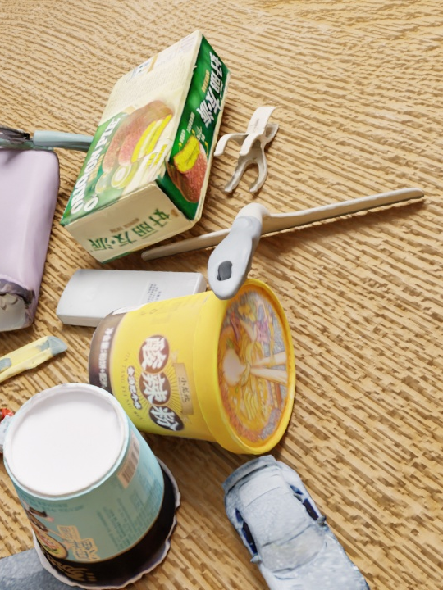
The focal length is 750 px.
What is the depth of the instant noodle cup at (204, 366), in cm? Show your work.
Edge pixels: (88, 366), (295, 366)
True span ≈ 14.8 cm
Apparent span = 295 − 88 = 207 px
Distance = focal length × true span / apparent span = 750 × 14.8 / 207 = 53.6 cm
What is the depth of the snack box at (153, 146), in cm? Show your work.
Edge pixels: (198, 30), (109, 261)
True span ≈ 23.8 cm
Apparent span = √((198 − 109)² + (261 − 30)²) = 248 px
Distance = focal length × true span / apparent span = 750 × 23.8 / 248 = 72.0 cm
